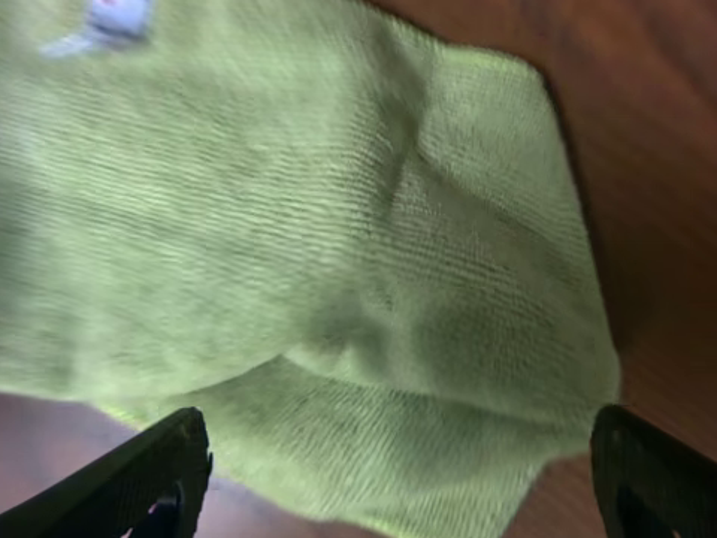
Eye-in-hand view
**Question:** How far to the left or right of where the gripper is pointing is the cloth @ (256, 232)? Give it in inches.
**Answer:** Something like 1.6 in left.

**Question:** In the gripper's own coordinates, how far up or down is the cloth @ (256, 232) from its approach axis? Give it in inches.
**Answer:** You'd move 0.9 in up.

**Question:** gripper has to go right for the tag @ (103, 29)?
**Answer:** no

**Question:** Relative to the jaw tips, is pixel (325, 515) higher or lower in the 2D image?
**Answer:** In the 2D image, pixel (325, 515) appears lower than the jaw tips.

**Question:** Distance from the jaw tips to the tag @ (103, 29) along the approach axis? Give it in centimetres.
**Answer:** 9.9 cm ahead.

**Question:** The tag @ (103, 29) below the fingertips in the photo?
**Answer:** No.

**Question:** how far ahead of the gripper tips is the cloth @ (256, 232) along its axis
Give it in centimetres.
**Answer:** The cloth @ (256, 232) is 6.0 cm ahead.

